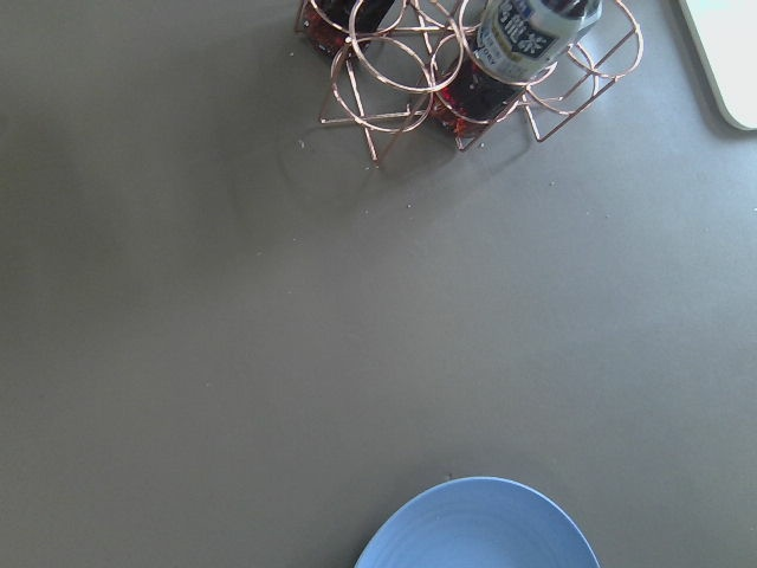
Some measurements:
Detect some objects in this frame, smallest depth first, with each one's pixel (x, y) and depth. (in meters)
1. glass sauce bottle: [515, 40], 0.412 m
2. blue plate: [476, 522], 0.433 m
3. glass sauce bottle: [325, 38], 0.481 m
4. copper wire rack: [437, 37], 0.538 m
5. white tray: [724, 32], 0.668 m

